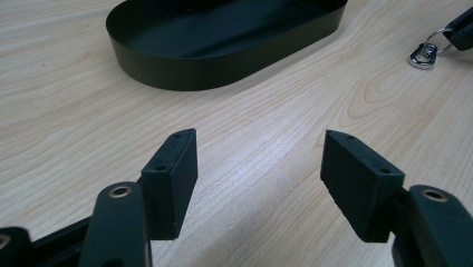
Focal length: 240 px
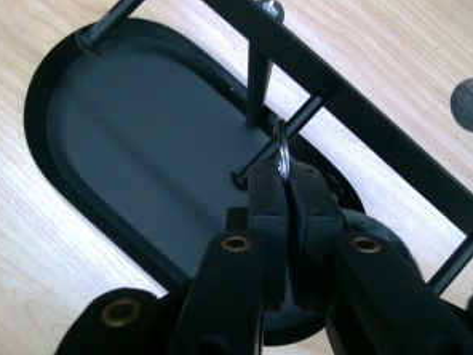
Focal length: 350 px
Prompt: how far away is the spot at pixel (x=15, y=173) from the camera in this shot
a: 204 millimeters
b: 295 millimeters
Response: b

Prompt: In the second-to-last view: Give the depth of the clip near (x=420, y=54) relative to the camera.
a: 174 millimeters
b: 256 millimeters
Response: b

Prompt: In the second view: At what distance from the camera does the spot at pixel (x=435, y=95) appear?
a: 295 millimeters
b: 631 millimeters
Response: a

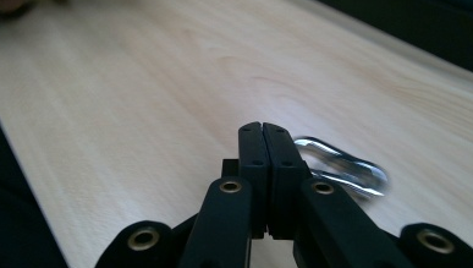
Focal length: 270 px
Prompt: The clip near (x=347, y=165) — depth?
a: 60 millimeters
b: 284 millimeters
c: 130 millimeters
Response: c

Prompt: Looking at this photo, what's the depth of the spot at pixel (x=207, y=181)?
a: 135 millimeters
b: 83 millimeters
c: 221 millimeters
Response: a

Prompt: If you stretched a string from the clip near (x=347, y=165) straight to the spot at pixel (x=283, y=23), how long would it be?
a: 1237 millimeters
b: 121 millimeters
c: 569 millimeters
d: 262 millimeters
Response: b

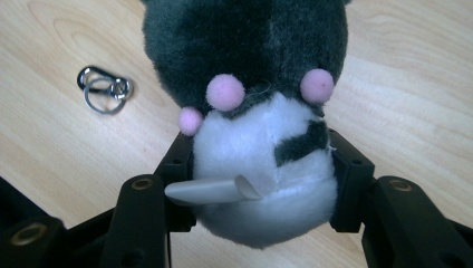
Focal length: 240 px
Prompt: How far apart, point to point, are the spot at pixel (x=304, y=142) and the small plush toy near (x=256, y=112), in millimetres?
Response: 18 millimeters.

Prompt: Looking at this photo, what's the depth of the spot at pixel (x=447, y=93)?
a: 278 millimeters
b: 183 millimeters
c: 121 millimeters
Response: b

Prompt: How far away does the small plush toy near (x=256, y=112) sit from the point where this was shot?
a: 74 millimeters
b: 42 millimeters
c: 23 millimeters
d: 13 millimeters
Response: a

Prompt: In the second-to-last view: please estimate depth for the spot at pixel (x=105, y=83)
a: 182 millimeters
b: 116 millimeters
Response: a

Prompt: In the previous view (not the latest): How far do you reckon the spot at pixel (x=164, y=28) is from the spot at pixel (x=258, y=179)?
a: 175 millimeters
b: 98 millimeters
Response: a

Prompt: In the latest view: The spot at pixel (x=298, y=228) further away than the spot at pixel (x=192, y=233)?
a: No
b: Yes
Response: a

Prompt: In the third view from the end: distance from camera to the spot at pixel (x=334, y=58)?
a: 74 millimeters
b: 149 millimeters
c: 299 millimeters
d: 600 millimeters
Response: c

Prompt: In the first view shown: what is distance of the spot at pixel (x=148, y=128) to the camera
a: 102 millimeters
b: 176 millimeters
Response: b

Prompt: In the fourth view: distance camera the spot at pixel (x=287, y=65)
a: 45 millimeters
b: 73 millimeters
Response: b

